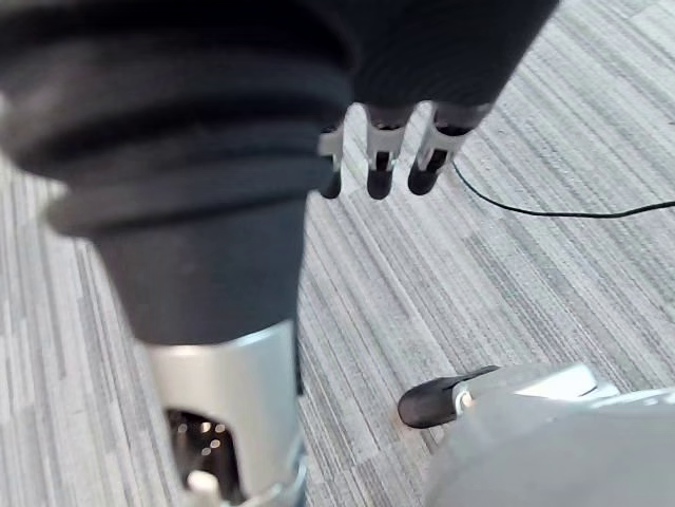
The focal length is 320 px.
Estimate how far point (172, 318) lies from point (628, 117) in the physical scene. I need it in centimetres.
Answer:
Roughly 78.9 cm in a straight line.
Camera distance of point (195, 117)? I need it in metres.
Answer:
0.062 m from the camera.
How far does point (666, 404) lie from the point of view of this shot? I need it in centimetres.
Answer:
Its depth is about 18.7 cm.
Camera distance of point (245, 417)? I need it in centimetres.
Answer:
Point (245, 417) sits about 12.3 cm away.
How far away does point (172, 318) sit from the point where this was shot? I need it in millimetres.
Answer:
109 mm.
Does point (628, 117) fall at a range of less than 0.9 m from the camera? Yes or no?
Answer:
yes
